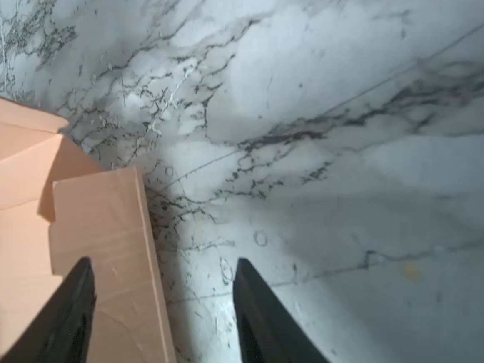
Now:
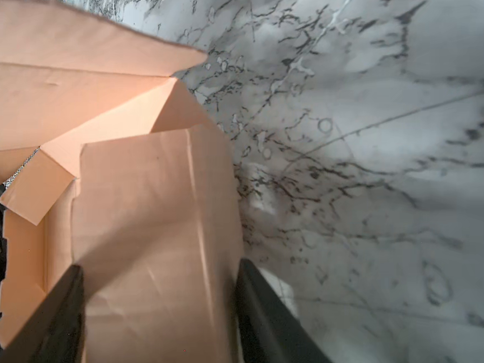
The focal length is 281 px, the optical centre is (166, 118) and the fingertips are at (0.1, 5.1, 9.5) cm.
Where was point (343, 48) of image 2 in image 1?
[176, 118]
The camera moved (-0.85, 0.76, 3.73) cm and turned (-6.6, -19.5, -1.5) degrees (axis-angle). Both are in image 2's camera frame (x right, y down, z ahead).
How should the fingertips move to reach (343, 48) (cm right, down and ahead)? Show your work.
Same point in image 1: (176, 118)
Lens distortion: small
Without the rotation = (176, 118) rotated by (6.6, 19.5, 1.5) degrees = (278, 86)
Disparity in x = 278 − 343 = -65 px
Pixels from centre = 278 − 166 = 112 px
Depth = (focal length × move right − pixels from centre × move ahead) / disparity = (281 × (-0.85) − 112 × 3.73) / (-65) = (-238.85 − 417.76) / (-65) = -656.61 / (-65) = 10.1 cm
Right of the camera ≈ 6.4 cm
Down from the camera ≈ -2.3 cm
From the fingertips = (right, down, depth) − fingertips = (6.4, -2.3, 10.1) − (0.1, 5.1, 9.5) = (6.3, -7.4, 0.6) cm
Would closing now pinch that exact spot? no
